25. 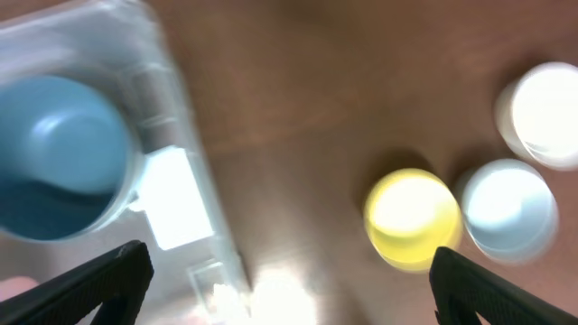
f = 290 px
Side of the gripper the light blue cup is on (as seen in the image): left
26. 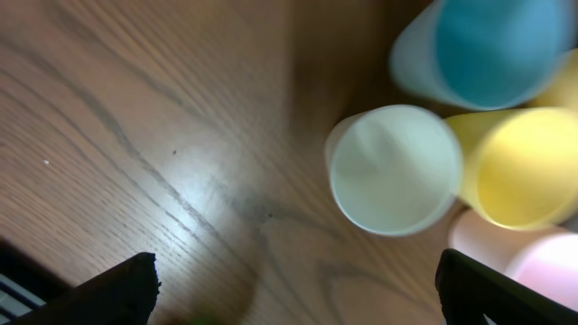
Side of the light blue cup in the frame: right.
